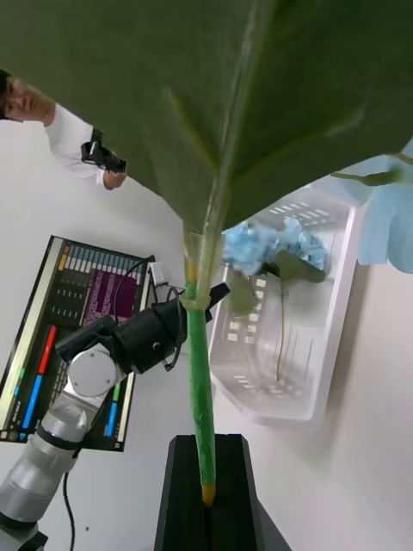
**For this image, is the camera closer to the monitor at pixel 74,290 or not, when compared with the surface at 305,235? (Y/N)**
N

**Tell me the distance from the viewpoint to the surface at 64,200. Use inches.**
roughly 80.2 in

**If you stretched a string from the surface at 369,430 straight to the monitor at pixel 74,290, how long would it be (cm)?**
roughly 172.0 cm

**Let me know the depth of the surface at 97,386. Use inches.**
roughly 18.6 in

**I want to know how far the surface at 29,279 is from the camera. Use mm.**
roughly 1920 mm

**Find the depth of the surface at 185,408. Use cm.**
roughly 214.9 cm

